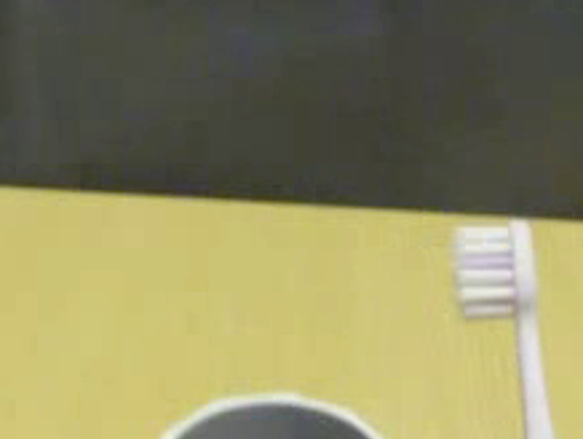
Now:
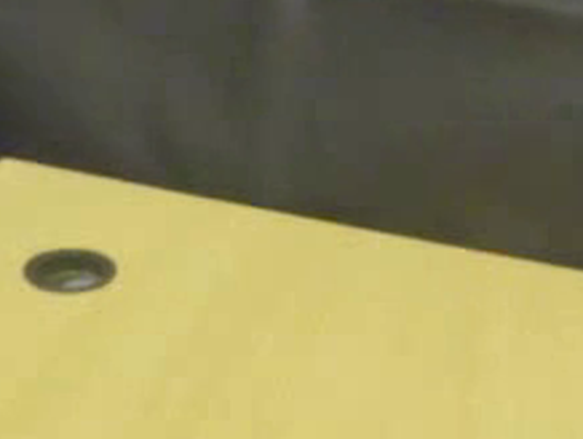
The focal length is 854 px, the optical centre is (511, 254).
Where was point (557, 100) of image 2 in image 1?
[278, 53]
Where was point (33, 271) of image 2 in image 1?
out of view
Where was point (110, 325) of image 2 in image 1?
out of view
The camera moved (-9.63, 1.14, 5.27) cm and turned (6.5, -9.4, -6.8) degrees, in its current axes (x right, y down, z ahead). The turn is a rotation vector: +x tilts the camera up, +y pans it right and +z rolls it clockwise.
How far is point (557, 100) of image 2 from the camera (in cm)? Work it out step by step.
Same point in image 1: (278, 53)
Lens distortion: too large to triangulate
Depth by eye ≈ 65.8 cm
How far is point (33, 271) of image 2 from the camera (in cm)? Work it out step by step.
Same point in image 1: out of view, so can't triangulate
Depth by eye ≈ 46.9 cm
